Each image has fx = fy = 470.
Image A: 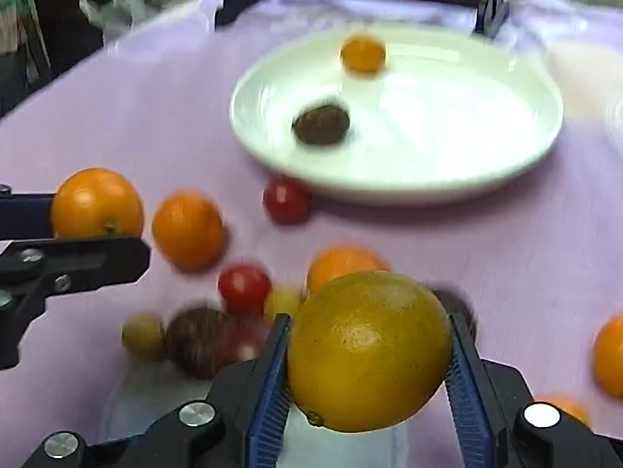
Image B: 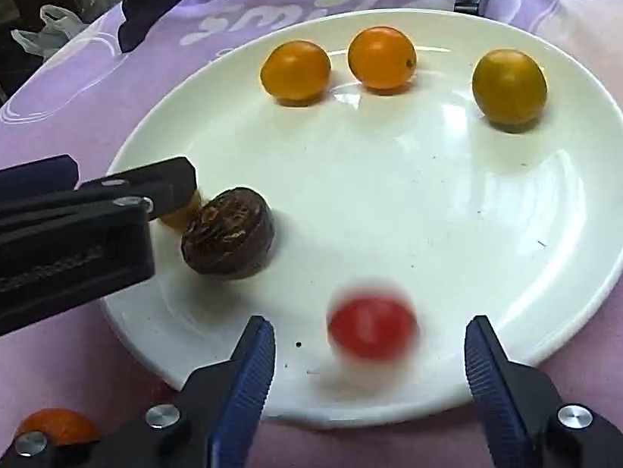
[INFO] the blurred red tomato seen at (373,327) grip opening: 3.2 centimetres.
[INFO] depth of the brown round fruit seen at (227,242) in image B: 18.6 centimetres.
